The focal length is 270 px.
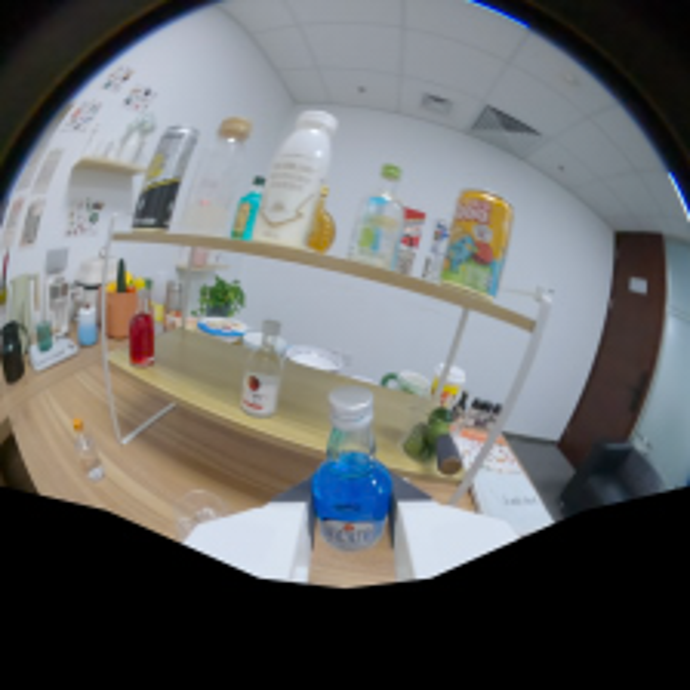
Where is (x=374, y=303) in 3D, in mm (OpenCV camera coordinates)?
(224, -335, 2048)

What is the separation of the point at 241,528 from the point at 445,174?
233.7 centimetres

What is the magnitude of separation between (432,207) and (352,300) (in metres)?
0.98

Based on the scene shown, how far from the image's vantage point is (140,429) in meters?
0.35

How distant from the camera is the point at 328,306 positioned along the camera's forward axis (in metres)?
2.10

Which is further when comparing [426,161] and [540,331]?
[426,161]

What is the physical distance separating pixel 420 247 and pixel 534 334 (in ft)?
6.22

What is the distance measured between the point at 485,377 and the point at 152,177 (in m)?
2.41

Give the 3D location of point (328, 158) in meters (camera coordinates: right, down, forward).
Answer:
(-0.016, -0.176, 0.206)

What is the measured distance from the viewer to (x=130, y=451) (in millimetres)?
302

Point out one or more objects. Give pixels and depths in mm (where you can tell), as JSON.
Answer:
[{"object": "red label", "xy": [263, 377], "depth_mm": 248}, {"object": "small green plant", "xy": [223, 297], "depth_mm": 1402}, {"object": "red bottle", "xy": [143, 337], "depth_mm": 263}, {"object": "two-tier shelf", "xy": [331, 266], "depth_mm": 197}, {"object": "small blue bottle", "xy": [352, 497]}]

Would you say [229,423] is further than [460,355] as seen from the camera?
No

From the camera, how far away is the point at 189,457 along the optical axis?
35.3 centimetres

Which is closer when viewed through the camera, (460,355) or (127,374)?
(127,374)

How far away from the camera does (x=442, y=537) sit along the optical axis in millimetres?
64

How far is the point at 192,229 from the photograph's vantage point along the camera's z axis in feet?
0.71

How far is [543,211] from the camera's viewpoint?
164.4cm

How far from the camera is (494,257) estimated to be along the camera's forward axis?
183mm
